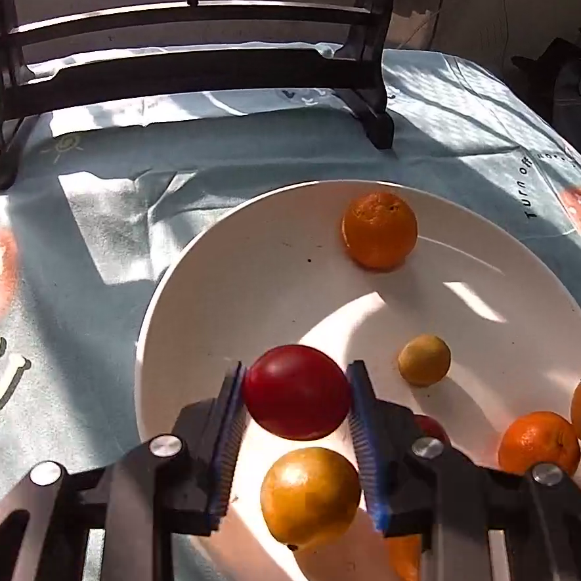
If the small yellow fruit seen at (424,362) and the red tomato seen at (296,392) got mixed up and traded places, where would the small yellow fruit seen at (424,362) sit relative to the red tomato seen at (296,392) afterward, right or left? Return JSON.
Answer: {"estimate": "left"}
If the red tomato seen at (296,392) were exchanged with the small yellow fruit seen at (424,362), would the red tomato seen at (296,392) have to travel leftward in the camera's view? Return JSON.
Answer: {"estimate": "no"}
